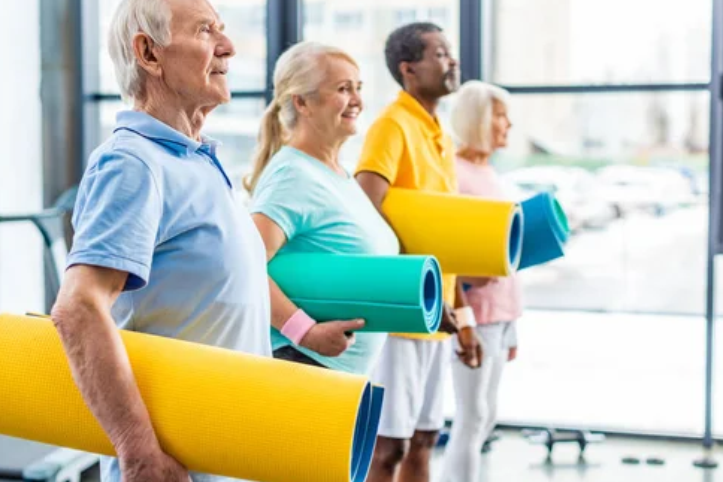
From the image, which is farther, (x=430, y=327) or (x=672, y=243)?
(x=672, y=243)

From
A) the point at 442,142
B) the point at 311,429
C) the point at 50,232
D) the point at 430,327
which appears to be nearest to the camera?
the point at 311,429

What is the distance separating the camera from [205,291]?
1.42m

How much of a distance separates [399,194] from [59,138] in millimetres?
2921

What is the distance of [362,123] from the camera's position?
476 centimetres

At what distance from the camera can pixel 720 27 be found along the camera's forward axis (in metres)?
4.22

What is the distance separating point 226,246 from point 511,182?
3269mm

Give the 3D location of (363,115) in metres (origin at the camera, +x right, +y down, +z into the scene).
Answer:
(0.01, -0.55, 4.73)

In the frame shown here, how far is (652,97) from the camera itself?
4.36 meters

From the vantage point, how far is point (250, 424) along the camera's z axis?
52.0 inches

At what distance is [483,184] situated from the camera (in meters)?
3.21

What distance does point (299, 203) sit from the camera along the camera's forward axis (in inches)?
82.6

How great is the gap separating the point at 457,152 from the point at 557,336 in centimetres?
171

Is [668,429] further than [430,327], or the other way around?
[668,429]

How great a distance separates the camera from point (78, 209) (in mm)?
1368

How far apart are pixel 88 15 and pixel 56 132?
22.7 inches

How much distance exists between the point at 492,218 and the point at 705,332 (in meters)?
2.27

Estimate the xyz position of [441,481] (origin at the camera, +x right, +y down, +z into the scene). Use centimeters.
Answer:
(26, 78, 351)

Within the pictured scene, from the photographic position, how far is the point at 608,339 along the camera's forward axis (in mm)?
4670

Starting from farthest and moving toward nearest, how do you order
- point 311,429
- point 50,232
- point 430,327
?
point 50,232, point 430,327, point 311,429

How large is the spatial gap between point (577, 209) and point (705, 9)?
952 millimetres

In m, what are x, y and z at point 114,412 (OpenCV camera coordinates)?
(-0.30, 0.21, 1.28)

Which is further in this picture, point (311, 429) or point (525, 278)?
point (525, 278)
